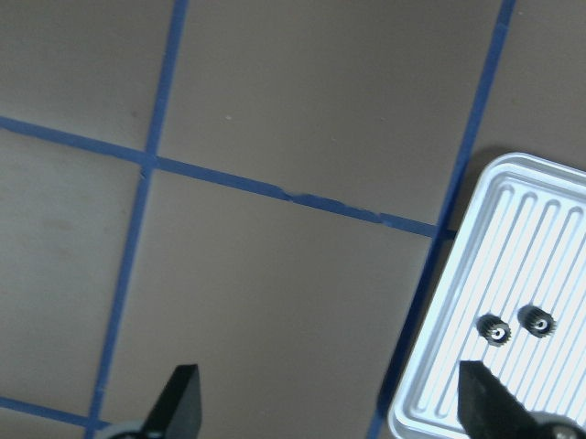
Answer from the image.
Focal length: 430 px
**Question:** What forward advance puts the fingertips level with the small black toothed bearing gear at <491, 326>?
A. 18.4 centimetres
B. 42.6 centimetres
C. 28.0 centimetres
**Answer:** A. 18.4 centimetres

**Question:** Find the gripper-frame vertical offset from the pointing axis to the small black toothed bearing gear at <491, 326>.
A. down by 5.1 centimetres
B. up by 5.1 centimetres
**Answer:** A. down by 5.1 centimetres

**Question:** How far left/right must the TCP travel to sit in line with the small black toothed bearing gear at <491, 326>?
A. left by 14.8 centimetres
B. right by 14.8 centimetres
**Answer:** B. right by 14.8 centimetres

